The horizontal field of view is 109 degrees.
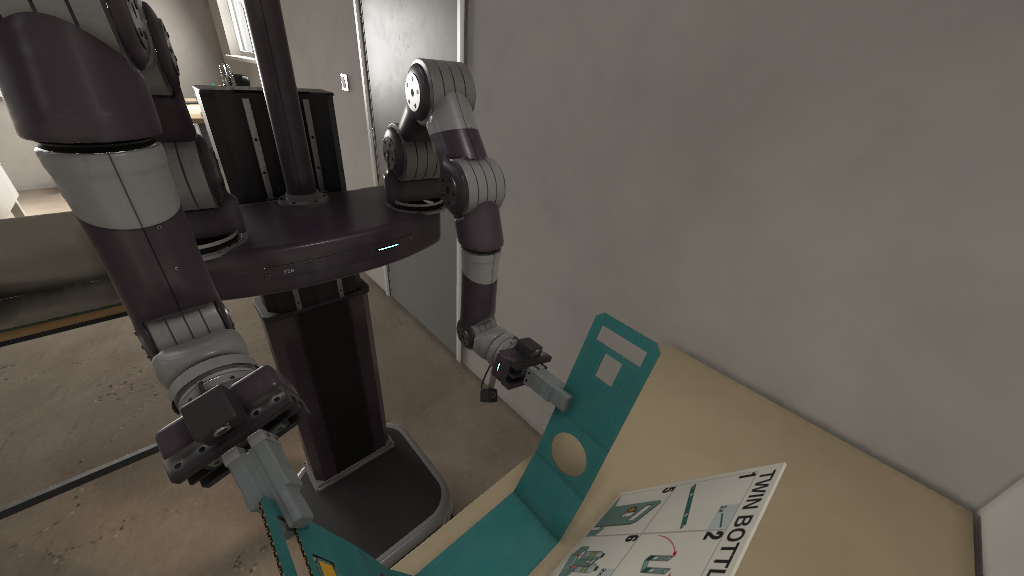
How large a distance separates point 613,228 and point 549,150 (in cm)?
33.0

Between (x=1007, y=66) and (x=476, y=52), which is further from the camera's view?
(x=476, y=52)

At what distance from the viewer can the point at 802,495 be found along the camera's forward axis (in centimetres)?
67.4

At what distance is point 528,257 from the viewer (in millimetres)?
1393

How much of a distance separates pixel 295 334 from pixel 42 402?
1772mm

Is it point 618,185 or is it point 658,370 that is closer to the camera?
point 658,370

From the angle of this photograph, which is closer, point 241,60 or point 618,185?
point 618,185

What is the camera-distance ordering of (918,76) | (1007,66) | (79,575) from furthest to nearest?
(79,575) → (918,76) → (1007,66)

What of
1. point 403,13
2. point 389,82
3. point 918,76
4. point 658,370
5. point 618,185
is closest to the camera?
point 918,76

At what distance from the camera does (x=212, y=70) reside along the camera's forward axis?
427.3 cm

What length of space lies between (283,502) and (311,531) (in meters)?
0.047

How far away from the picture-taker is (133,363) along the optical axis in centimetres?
186.6

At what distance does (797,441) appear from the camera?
778 millimetres

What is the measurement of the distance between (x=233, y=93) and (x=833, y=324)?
4.009 ft

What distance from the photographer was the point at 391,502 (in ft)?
3.746

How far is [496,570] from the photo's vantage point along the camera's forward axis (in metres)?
0.534

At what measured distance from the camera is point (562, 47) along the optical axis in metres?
1.028

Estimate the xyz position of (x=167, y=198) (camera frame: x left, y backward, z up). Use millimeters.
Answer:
(288, -307, 75)

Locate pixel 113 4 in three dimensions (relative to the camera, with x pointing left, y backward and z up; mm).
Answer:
(276, -254, 196)

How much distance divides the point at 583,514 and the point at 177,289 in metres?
0.632

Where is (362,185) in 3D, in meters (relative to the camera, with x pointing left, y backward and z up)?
(0.964, -2.369, 0.661)

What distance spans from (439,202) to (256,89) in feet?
1.239

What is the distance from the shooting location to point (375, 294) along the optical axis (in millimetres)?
2583
